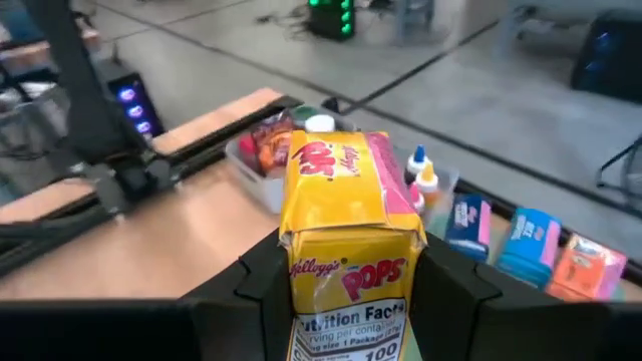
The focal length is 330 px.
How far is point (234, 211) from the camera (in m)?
0.539
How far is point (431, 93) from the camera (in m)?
2.439
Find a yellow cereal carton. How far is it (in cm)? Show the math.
Position in the image: (351, 231)
Edge pixels: (284, 246), (424, 246)
Span in pixels = 424 - 284 = 140 px
True span ≈ 3.6 cm
Depth = focal length × true span / span in pixels = 330 × 3.6 / 140 = 8.5 cm
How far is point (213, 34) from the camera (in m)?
3.943
